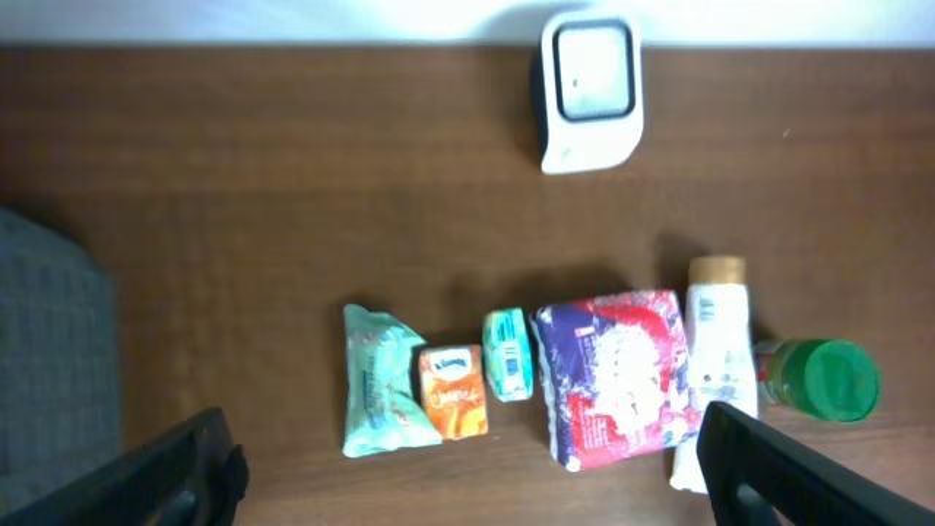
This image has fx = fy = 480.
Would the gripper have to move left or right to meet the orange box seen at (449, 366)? left
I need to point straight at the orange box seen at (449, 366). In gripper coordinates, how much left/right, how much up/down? left by 1.7 cm / down by 18.8 cm
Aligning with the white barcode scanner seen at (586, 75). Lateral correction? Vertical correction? right by 10.2 cm / up by 3.9 cm
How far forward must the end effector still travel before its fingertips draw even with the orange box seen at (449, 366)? about 25.9 cm
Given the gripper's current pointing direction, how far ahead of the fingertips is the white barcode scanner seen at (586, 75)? about 37.1 cm
